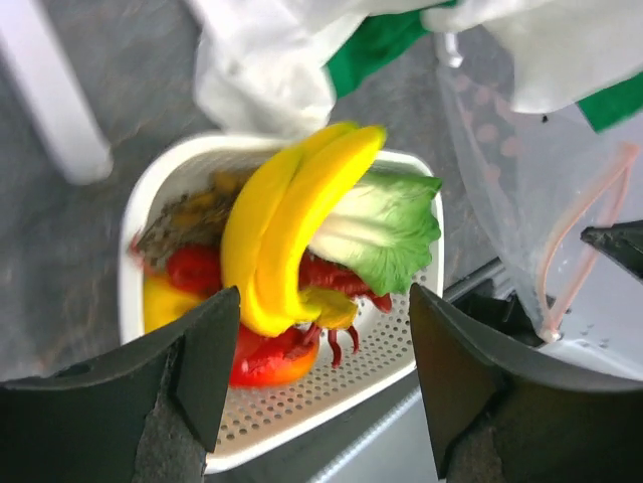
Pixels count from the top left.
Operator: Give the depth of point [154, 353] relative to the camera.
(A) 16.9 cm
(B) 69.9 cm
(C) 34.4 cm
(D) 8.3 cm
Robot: D
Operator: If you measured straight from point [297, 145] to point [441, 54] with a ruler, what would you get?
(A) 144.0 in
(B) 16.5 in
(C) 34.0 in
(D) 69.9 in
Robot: B
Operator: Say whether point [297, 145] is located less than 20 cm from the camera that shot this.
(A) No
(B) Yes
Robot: A
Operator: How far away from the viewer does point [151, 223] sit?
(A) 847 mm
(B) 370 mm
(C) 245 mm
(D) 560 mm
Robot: C
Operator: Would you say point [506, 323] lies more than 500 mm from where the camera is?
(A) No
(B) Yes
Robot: B
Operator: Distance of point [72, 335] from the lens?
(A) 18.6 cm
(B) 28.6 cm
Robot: B
